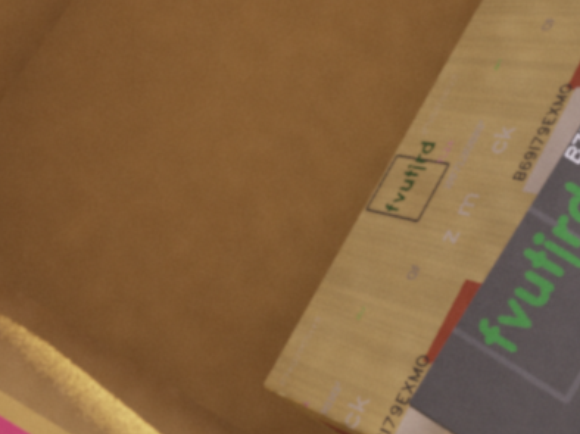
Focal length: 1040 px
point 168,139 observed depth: 46 centimeters
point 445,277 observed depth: 37 centimeters
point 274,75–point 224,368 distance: 13 centimeters
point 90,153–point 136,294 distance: 7 centimeters
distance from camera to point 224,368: 46 centimeters
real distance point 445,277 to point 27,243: 19 centimeters
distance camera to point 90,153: 46 centimeters
